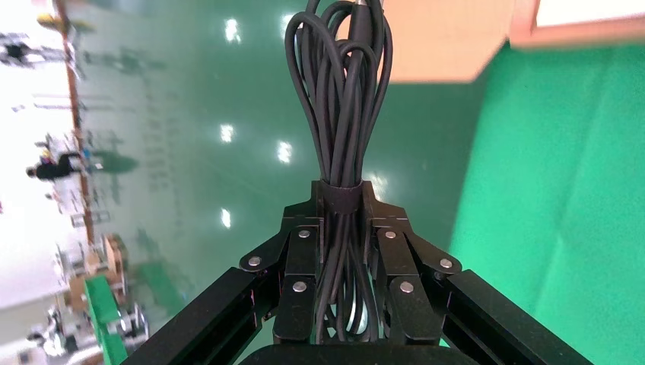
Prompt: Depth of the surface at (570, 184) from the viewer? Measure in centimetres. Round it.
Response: I'd say 36cm.

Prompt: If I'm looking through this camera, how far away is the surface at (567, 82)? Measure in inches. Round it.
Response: Maybe 14in.

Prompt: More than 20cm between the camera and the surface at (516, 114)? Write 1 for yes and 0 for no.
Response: 1

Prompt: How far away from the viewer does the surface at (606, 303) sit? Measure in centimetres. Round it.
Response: Around 35cm.

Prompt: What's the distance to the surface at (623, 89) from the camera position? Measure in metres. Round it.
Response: Approximately 0.31m.

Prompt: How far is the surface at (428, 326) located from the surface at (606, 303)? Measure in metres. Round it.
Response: I'd say 0.40m.

